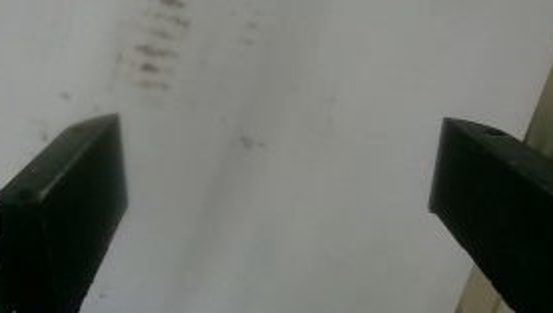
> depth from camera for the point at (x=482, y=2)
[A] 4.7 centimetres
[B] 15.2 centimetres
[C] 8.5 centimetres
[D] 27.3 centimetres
[D]
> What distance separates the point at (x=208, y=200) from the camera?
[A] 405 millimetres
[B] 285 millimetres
[B]
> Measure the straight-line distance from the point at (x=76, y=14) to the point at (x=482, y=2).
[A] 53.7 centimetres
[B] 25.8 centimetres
[B]
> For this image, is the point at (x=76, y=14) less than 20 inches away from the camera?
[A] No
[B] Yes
[B]
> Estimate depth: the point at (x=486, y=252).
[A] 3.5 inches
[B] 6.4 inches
[A]
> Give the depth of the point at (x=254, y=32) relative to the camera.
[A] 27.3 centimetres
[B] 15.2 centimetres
[A]
